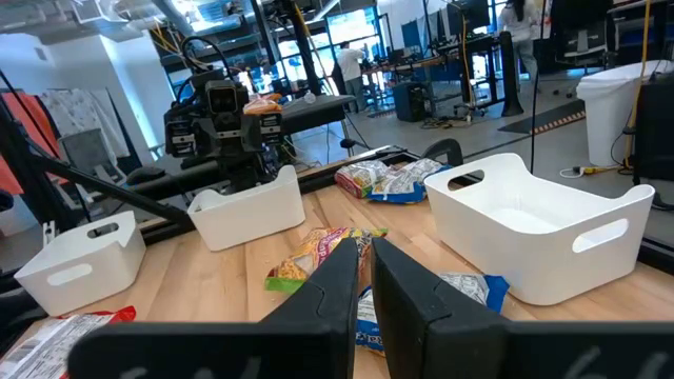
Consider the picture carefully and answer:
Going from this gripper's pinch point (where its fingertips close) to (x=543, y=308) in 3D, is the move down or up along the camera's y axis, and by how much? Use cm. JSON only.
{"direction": "down", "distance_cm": 8.9}

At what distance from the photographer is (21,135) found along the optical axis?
60.8 cm

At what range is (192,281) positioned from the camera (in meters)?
0.515

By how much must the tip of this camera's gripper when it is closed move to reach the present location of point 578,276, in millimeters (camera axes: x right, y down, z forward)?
(209, 58, 194)

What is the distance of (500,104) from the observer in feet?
14.709

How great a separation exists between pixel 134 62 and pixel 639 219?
519.9 cm

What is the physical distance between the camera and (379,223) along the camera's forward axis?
547mm

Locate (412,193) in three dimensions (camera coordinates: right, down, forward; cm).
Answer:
(13.2, 0.3, 57.3)

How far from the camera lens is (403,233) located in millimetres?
500

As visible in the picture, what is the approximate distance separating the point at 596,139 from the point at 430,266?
2.698 meters

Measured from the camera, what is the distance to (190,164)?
3.038 feet

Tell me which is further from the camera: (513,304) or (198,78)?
(198,78)

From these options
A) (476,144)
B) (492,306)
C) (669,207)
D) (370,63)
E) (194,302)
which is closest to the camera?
(492,306)

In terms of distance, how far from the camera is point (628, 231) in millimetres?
301

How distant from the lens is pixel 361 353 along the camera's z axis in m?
0.314

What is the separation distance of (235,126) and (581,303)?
0.511m

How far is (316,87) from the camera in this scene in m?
1.349

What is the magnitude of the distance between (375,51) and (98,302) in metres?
4.999

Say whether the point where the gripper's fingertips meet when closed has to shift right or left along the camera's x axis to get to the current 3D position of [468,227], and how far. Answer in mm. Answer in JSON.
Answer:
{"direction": "right", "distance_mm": 135}

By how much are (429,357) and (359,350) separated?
0.922ft

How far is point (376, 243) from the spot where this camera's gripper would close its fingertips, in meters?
0.009

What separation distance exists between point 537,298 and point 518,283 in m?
0.019

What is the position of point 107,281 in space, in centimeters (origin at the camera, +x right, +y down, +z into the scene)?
(-34.9, 14.0, 52.3)

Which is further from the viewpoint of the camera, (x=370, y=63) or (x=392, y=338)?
(x=370, y=63)

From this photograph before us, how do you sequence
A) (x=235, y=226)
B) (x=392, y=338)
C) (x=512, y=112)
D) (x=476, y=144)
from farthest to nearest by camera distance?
(x=512, y=112)
(x=476, y=144)
(x=235, y=226)
(x=392, y=338)

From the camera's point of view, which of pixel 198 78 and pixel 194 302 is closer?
pixel 194 302

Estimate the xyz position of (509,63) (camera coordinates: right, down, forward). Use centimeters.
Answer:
(207.8, -151.0, 401.4)
